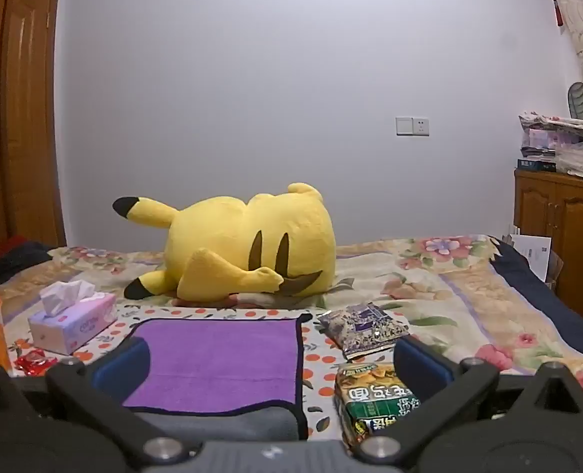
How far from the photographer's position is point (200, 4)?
1658 millimetres

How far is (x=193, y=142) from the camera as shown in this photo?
1.820 metres

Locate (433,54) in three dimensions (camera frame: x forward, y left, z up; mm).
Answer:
(1643, -735, 942)

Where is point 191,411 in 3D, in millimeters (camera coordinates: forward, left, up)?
(390, 116, -205)

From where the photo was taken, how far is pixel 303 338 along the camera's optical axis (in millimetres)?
585

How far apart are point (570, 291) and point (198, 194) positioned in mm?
1845

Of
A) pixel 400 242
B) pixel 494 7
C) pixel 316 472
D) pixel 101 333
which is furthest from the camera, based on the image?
pixel 494 7

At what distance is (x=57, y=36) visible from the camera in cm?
171.4

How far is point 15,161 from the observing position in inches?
58.81

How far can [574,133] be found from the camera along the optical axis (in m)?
1.355

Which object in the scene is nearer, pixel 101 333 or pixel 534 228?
pixel 101 333

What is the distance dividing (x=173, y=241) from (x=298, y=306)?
309mm

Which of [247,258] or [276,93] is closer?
[247,258]

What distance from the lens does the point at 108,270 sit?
3.270 feet

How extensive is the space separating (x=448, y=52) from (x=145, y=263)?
1733 mm

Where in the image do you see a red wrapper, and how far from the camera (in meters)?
[34, 361], 0.448 meters

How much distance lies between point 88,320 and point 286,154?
55.33 inches

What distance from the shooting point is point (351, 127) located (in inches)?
69.25
